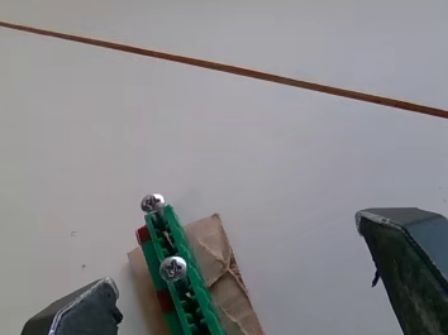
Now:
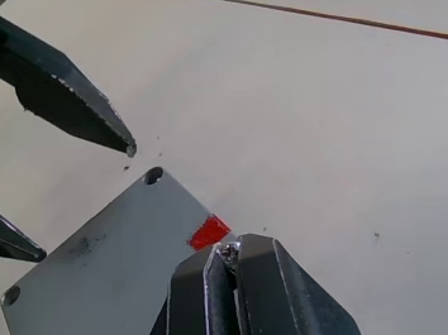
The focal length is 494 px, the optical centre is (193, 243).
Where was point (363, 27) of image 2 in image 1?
out of view
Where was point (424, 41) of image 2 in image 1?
out of view
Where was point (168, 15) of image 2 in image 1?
out of view
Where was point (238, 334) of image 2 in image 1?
on the gripper
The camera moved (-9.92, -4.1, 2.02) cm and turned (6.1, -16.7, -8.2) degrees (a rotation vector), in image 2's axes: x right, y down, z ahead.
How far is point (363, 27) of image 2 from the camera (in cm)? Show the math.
In image 1: out of view, so can't triangulate
Depth: about 26.1 cm
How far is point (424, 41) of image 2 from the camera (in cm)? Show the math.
In image 1: out of view, so can't triangulate
Depth: about 23.8 cm
